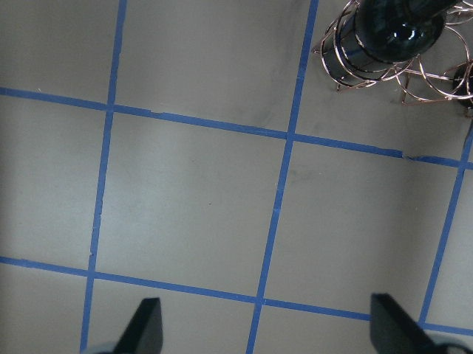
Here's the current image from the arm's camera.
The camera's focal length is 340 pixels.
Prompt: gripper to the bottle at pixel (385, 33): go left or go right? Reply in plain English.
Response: The bottle at pixel (385, 33) lies to the gripper's right.

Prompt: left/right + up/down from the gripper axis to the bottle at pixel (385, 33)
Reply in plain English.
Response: The alignment correction needed for the bottle at pixel (385, 33) in the gripper's frame is 109mm right and 166mm up.

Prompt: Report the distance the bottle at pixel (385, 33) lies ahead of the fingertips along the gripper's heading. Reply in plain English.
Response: The forward offset of the bottle at pixel (385, 33) from the gripper's fingertips along the approach axis is 137mm.

